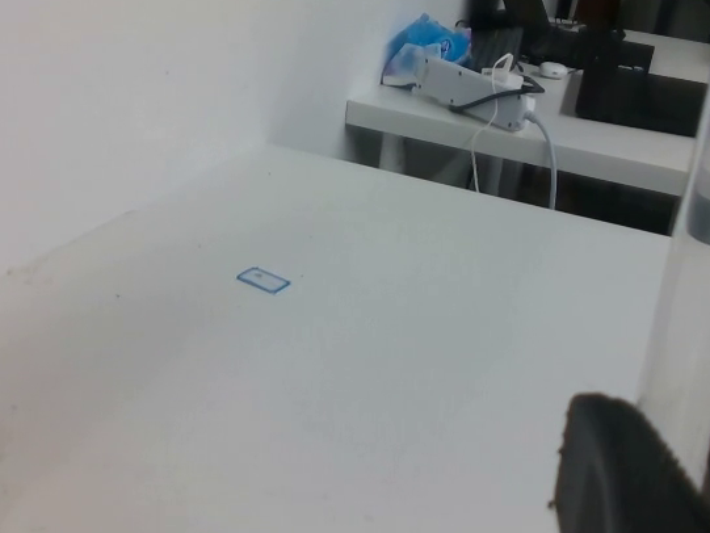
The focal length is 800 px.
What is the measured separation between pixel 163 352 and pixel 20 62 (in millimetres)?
214

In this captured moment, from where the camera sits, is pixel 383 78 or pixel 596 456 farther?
pixel 383 78

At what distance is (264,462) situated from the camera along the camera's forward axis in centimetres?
40.5

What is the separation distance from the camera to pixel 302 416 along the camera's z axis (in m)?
0.441

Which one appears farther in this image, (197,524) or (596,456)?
(197,524)

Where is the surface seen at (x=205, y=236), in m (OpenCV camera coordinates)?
(-0.120, -0.024, 0.646)

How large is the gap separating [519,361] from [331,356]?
0.391 ft

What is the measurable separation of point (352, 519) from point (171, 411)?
0.405 ft

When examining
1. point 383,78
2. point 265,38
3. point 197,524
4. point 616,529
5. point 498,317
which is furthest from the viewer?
point 383,78

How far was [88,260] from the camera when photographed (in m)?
0.593

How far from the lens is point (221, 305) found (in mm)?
546

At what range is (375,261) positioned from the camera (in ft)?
2.052

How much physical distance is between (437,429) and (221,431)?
116 millimetres

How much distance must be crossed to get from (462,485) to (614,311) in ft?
0.776

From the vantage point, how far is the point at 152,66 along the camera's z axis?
2.132ft

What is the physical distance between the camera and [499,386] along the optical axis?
479 millimetres

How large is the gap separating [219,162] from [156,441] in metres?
0.413

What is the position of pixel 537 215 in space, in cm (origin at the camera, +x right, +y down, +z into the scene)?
(17.0, -4.7, 73.9)

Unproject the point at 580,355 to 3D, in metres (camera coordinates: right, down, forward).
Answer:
(0.147, 0.058, 0.518)

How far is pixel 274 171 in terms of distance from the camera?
2.631 feet

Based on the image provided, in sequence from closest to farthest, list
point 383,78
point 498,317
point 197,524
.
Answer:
point 197,524 < point 498,317 < point 383,78

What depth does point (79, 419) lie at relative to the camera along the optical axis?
0.428 m

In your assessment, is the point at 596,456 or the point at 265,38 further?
the point at 265,38
